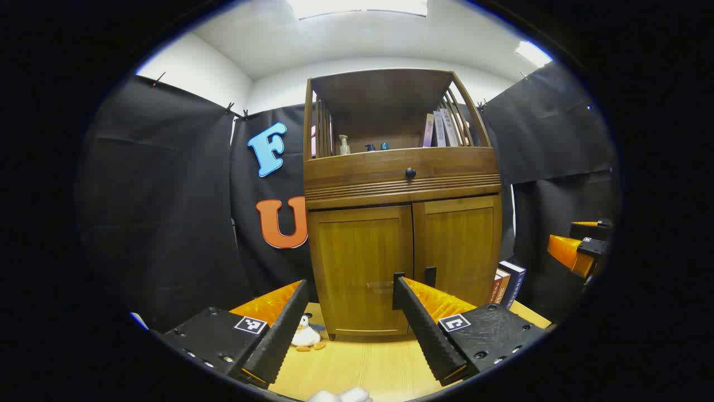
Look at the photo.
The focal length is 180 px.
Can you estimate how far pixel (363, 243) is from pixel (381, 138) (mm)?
566

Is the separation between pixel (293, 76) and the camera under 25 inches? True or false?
false

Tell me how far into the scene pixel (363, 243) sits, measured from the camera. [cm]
42.0

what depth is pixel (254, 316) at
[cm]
7.5

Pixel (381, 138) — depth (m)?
0.756

